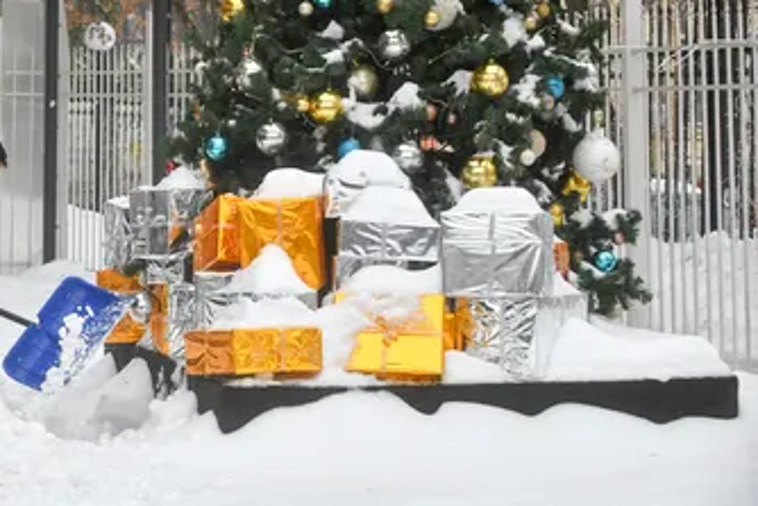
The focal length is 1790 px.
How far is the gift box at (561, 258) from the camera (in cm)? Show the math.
Edges: (561, 238), (563, 277)
Physical span ~ 19.0 cm
Apparent span = sqrt((563 - 561)**2 + (277 - 238)**2) = 39 px
Depth = focal length * physical span / apparent span = 1790 * 19.0 / 39 = 872.1 cm
